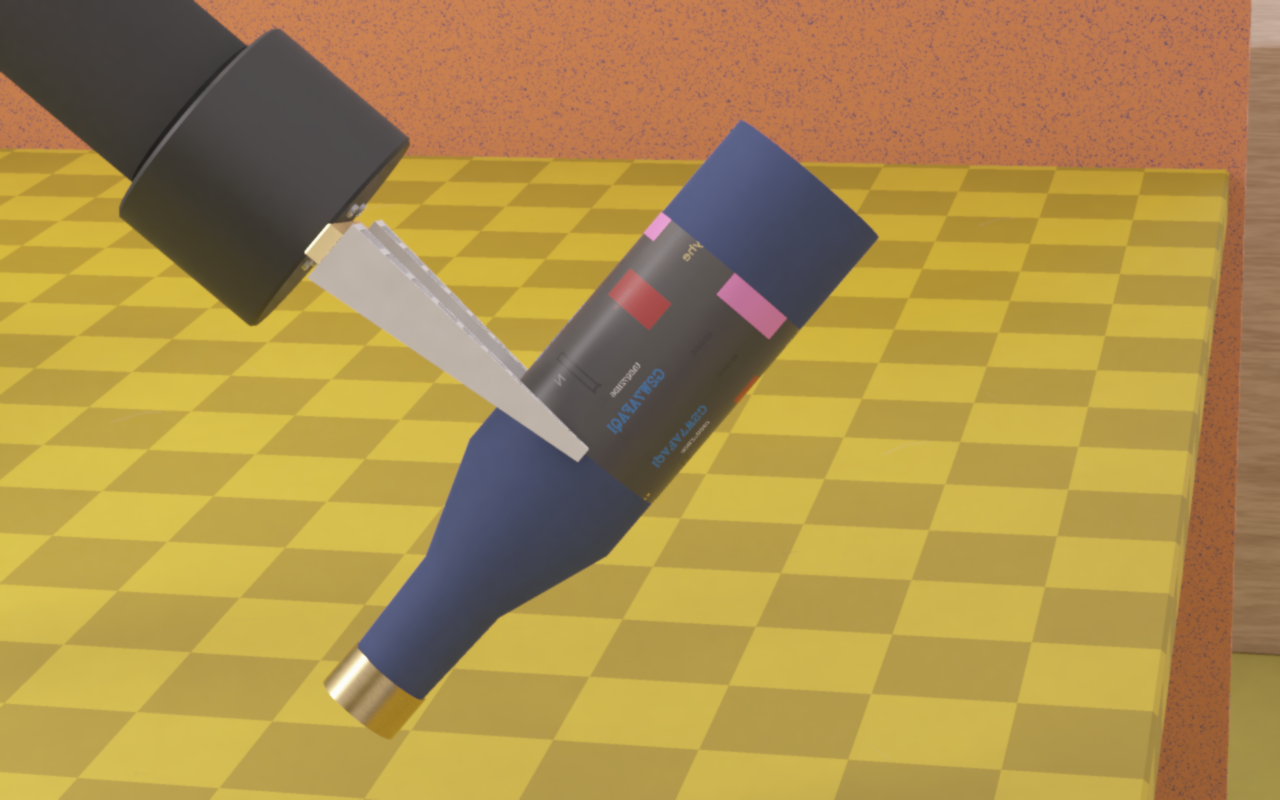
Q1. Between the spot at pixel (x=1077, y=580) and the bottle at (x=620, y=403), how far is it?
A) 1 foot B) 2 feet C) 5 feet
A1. A

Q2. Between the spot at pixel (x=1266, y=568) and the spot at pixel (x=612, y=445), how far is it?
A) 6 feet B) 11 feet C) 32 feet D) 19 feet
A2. A

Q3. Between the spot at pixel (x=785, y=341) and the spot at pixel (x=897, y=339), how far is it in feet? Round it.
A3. 2 feet.

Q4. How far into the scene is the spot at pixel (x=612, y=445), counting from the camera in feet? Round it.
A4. 3 feet.

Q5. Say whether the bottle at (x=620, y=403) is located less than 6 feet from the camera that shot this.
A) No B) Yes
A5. B

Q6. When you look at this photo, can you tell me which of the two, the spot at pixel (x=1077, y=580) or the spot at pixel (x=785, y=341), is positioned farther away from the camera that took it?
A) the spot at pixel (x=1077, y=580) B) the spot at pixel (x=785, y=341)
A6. A

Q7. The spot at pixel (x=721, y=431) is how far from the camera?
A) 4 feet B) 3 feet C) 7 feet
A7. A

